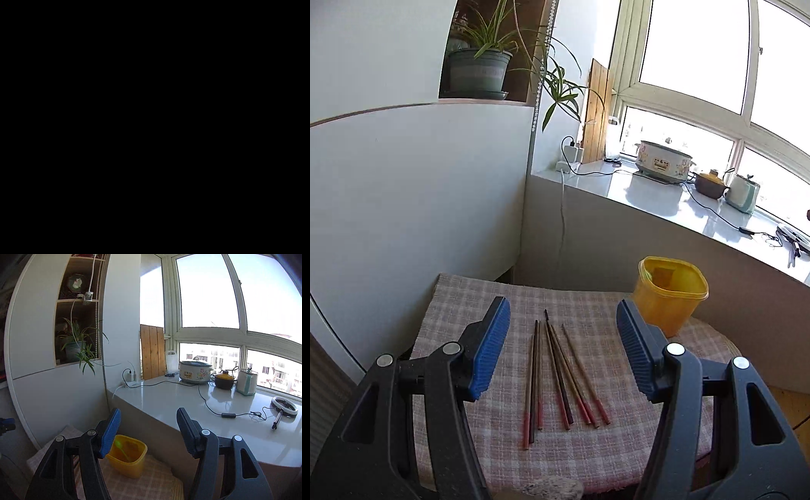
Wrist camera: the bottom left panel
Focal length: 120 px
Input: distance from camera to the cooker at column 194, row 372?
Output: I'd estimate 75.5cm.
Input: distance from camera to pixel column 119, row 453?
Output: I'd estimate 36.9cm.
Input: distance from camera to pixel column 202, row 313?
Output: I'd estimate 83.8cm.
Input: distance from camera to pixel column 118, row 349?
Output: I'd estimate 73.0cm.
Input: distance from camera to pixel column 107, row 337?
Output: I'd estimate 65.5cm.
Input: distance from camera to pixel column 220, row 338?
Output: I'd estimate 76.9cm.
